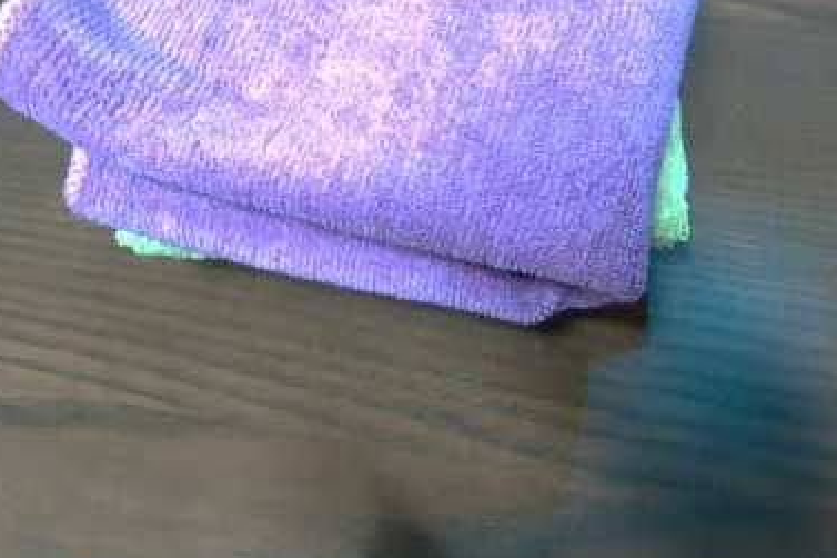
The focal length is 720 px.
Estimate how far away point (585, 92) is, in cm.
15.1
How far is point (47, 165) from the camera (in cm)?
25.5
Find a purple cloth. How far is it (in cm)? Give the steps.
Location: (365, 118)
Opposite edges: (56, 133), (667, 133)
Span in the image = 667 - 56 = 611 px
Physical span ≈ 13.5 cm
Depth = focal length * physical span / span in the image = 720 * 13.5 / 611 = 15.9 cm
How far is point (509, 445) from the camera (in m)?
0.19
